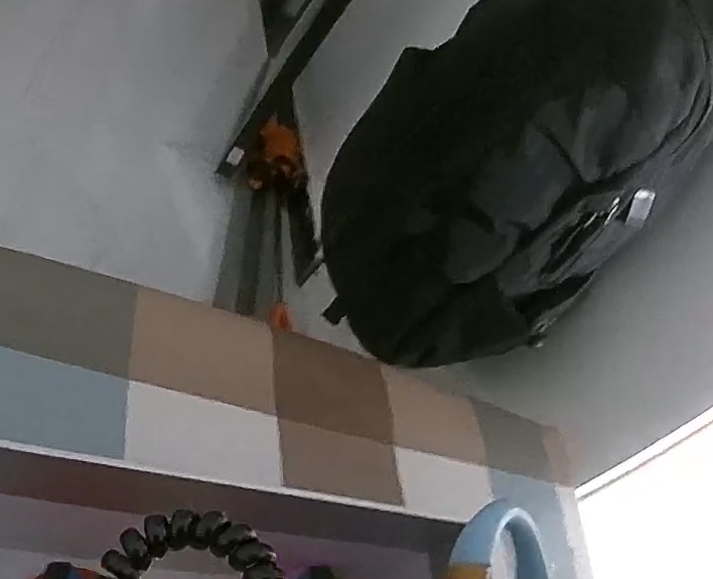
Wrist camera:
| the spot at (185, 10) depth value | 164.4 centimeters |
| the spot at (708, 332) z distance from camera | 42.1 centimeters |
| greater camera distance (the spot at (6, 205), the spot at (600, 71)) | the spot at (6, 205) |
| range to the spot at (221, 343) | 25.5 centimeters |
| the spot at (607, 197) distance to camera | 42.5 centimeters |
